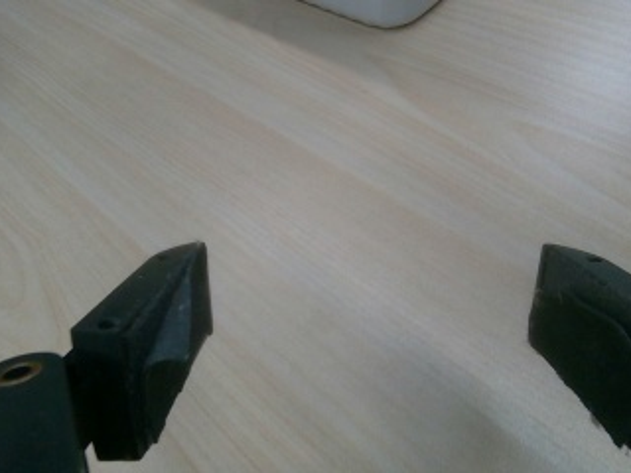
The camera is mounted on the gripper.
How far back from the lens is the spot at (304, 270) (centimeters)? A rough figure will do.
16 centimeters
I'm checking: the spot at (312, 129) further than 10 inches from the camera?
No
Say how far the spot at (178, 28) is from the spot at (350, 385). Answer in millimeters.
238 millimeters
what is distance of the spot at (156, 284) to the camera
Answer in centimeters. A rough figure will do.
8 centimeters
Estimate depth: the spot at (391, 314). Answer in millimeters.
150 millimeters
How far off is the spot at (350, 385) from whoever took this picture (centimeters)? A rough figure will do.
14 centimeters
